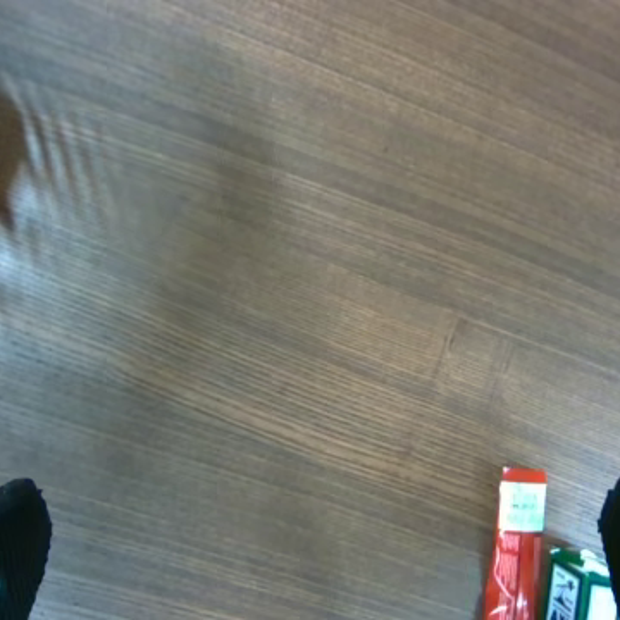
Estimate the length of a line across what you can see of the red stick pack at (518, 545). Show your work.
True size ≈ 2.7 cm
Endpoints: (494, 543), (542, 547)
Size in pixels = √((542 − 494)² + (547 − 543)²) = 48 px
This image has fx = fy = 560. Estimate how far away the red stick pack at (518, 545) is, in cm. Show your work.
Distance = focal length × true size / size in pixels = 560 × 2.7 / 48 = 31.5 cm
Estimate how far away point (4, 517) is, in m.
0.08
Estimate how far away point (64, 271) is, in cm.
28.4
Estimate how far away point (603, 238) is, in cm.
34.2
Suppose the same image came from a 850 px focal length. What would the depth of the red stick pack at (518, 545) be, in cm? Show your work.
Distance = focal length × true size / size in pixels = 850 × 2.7 / 48 = 47.8 cm
